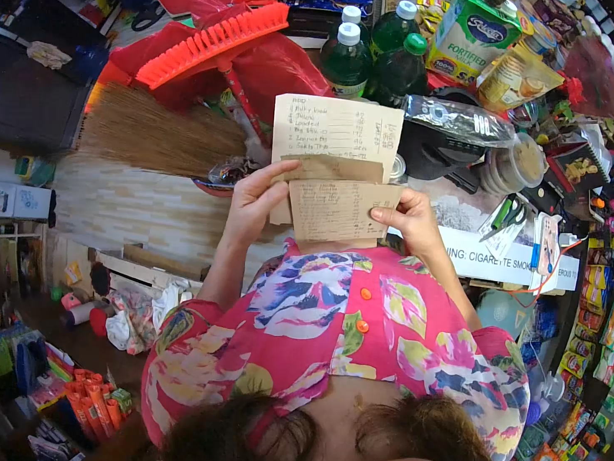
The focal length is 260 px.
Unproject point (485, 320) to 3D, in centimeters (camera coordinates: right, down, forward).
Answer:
(65.0, 31.9, 72.3)

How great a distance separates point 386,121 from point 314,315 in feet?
0.773

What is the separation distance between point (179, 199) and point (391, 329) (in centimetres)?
139.9

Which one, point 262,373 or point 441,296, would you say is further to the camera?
point 441,296

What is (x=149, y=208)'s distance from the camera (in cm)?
121.0

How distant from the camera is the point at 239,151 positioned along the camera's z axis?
0.890 meters

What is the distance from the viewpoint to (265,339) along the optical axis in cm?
20.8

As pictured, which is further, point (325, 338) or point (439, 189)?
point (439, 189)

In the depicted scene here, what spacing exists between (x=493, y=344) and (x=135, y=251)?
4.965 ft

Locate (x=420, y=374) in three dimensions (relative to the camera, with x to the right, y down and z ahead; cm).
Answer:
(10.1, 12.6, 18.4)

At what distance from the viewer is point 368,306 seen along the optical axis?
0.821ft

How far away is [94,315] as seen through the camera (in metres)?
0.890

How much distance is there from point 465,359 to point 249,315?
0.228m

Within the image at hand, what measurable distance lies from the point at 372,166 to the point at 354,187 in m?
0.036

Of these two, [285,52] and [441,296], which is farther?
[285,52]

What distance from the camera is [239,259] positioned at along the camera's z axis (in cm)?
34.8

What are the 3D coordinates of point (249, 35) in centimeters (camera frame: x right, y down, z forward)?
(-8.8, -30.8, 31.1)

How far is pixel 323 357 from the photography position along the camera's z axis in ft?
0.657

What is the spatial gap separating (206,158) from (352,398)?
2.715 ft

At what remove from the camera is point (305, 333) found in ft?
0.719

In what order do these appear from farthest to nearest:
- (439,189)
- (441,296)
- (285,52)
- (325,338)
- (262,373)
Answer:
(439,189), (285,52), (441,296), (325,338), (262,373)

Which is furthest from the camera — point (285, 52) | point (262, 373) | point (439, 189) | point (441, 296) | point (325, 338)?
point (439, 189)

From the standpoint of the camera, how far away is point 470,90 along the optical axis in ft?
1.199
